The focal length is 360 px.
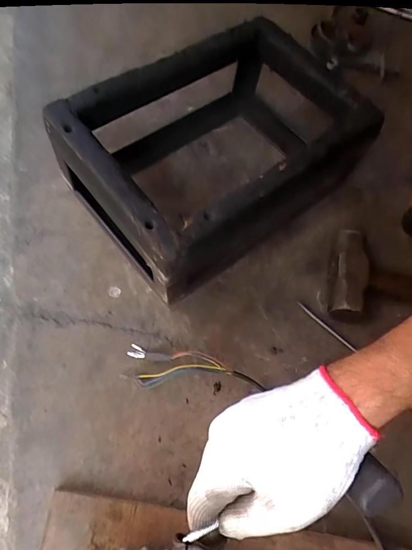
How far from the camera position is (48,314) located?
0.485 metres

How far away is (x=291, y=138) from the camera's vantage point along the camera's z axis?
0.636 meters

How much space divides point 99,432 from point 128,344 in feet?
0.353

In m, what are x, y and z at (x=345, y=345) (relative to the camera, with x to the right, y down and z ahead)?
(0.190, 0.097, 0.498)

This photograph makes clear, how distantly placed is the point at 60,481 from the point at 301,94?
62.9 centimetres

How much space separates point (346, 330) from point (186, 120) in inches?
18.19

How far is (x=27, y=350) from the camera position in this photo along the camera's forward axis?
18.20 inches

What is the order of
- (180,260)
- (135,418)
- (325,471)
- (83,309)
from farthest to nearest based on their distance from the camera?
1. (83,309)
2. (135,418)
3. (180,260)
4. (325,471)

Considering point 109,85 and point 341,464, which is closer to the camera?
point 341,464

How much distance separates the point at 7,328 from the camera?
48.3 cm

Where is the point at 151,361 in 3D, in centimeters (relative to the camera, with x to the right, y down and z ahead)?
(-6.8, 10.9, 45.9)

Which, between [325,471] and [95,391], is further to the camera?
[95,391]

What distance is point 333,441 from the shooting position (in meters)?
0.215

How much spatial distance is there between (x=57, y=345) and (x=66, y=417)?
0.090 metres

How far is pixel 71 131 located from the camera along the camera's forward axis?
1.351 ft

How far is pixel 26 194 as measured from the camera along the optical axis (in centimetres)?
56.1

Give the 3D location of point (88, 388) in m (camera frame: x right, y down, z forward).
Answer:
(-0.143, 0.138, 0.445)

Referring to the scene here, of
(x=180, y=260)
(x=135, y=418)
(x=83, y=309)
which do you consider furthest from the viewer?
(x=83, y=309)

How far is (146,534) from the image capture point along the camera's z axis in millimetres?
374

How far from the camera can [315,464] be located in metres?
0.214

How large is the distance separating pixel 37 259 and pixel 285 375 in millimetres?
378

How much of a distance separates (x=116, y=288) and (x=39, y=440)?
0.204 m

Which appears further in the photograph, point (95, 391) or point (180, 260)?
point (95, 391)
